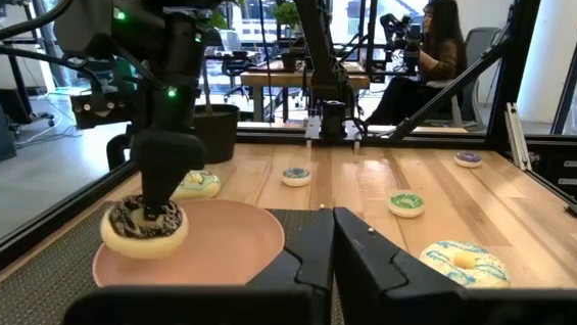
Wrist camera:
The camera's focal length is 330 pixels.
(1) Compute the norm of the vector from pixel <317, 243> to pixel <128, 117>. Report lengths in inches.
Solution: 11.8
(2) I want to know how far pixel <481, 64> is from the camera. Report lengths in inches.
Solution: 25.1
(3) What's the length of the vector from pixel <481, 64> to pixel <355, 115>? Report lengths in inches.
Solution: 10.7
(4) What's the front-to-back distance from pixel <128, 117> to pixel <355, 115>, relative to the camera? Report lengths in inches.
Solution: 16.8
